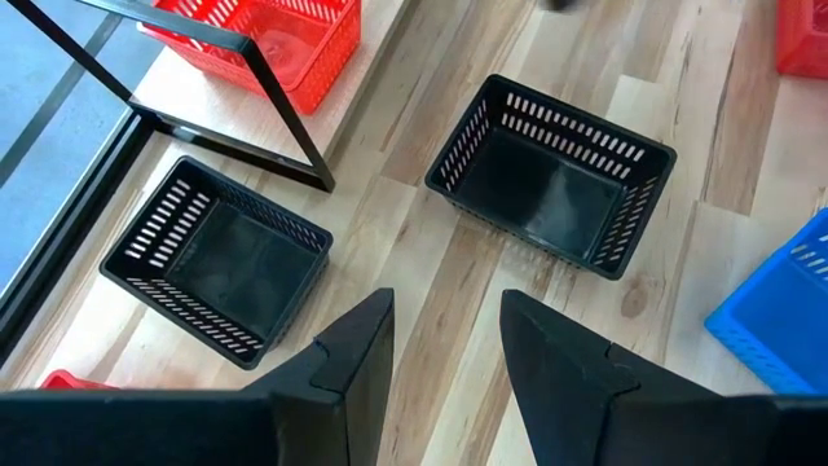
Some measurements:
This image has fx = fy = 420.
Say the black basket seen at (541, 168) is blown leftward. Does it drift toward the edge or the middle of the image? The middle.
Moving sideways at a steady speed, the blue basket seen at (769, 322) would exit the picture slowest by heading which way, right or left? Left.
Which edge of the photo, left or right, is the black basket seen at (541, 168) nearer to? Right.
